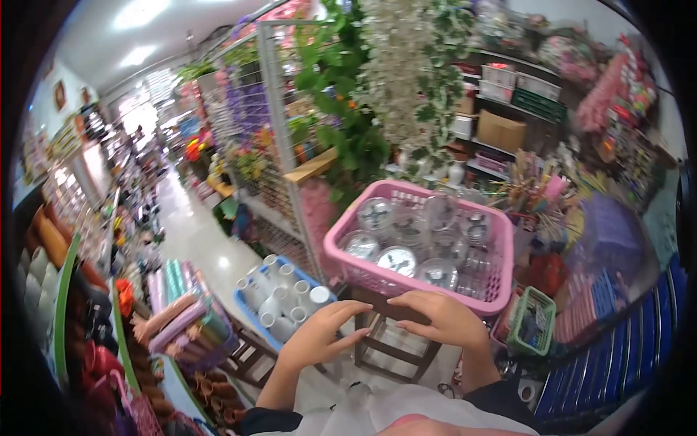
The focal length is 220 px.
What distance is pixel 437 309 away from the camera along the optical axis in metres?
0.277

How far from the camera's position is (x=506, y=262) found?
393 millimetres

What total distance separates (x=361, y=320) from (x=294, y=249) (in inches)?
32.80

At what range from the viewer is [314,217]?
1002 millimetres

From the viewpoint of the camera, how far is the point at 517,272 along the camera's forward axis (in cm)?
139.1

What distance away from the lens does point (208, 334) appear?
1.798 feet

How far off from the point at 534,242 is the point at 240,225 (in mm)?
2402

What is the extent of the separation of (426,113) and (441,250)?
470 mm

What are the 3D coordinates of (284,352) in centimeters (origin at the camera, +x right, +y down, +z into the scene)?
(-10.6, 20.9, 28.4)

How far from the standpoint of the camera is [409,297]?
310 millimetres

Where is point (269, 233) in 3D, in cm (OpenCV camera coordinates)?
(-63.8, 13.3, 161.2)

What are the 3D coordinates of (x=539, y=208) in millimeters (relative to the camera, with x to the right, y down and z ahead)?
(1102, -46, 972)

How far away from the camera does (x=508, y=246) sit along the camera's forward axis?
41.7 cm

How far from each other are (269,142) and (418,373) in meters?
1.290

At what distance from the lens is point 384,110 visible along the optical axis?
2.348ft

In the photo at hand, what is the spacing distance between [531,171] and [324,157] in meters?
1.386

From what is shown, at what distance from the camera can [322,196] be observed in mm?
969
